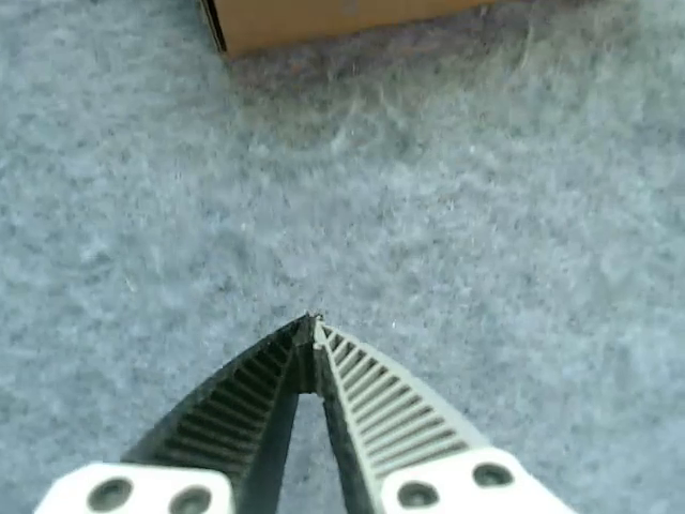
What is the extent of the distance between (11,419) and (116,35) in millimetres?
119

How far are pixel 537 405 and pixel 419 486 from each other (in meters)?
0.082

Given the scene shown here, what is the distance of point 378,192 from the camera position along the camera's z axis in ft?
0.494

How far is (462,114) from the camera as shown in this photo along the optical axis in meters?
0.157

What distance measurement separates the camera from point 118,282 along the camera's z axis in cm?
14.1

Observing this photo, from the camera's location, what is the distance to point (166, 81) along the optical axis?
0.153 m

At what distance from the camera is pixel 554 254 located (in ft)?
0.492

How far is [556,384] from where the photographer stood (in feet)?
0.468

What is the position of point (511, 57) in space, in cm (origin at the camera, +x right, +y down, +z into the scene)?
(5.6, -6.6, 16.2)

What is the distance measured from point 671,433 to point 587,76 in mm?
115

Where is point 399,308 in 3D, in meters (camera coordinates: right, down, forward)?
(0.017, 0.016, 0.144)

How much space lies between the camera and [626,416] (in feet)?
0.467

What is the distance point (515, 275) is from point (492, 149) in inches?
1.62

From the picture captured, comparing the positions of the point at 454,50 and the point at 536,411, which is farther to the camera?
the point at 454,50

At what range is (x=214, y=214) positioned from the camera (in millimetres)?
146

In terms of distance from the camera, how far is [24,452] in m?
0.132

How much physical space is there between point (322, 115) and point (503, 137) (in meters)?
0.059

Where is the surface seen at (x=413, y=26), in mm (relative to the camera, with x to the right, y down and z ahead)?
(24, -77, 162)

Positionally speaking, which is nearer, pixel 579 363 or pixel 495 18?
pixel 579 363

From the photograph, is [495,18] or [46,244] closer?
[46,244]

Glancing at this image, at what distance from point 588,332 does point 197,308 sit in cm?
11.7
